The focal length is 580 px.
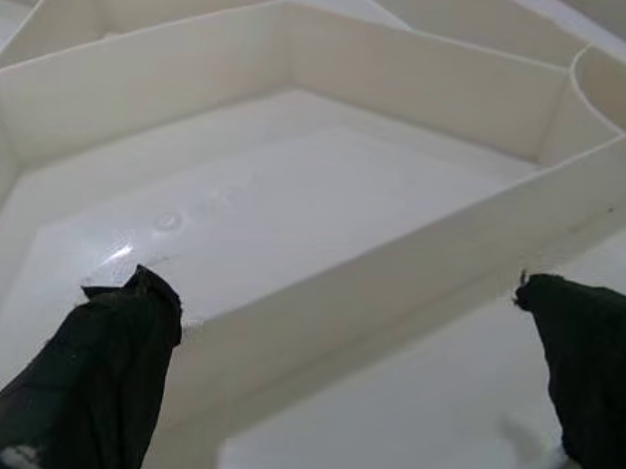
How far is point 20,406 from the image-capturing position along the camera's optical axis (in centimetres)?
6.3

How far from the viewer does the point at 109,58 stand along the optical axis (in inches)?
7.66

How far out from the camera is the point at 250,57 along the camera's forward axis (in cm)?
22.3

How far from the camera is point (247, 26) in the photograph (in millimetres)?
218

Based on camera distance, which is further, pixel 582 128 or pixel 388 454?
pixel 582 128

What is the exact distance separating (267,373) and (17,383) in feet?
0.24

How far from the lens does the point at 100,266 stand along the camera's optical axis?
0.548 ft

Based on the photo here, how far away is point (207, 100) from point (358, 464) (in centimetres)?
15.0

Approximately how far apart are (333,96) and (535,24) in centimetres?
8.3

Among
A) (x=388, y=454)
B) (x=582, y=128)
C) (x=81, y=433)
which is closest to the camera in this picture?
(x=81, y=433)

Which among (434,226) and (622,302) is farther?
(434,226)

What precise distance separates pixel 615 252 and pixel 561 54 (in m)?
0.08

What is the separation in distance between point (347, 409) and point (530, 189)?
7.5 cm

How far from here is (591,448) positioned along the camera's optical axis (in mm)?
81

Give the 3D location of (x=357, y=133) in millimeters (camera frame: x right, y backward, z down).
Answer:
(16, -212, -37)

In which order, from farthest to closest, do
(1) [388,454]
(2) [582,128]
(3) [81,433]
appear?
(2) [582,128], (1) [388,454], (3) [81,433]

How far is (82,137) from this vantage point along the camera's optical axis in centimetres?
20.1

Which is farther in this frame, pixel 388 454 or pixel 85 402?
pixel 388 454

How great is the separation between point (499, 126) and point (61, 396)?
175mm

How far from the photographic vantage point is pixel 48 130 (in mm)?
196

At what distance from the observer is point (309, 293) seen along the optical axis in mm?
126

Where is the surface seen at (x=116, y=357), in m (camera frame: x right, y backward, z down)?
(-0.025, -0.075, 0.016)

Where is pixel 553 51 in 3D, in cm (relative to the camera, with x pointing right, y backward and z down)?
(9.1, -21.5, -6.9)
